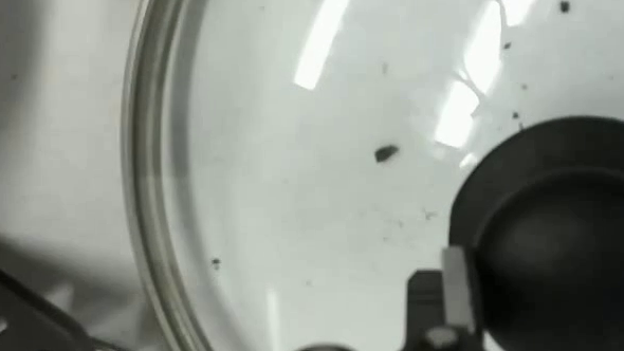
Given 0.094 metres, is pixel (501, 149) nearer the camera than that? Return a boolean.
False

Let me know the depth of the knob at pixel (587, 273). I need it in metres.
Around 0.153 metres.

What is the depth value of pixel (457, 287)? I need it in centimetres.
I'd say 14.6 centimetres.

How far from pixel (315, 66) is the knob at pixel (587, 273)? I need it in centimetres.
Just about 10.2 centimetres.

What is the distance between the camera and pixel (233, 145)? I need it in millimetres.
238 millimetres from the camera.

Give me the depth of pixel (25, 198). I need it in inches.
Somewhere near 10.7 inches.

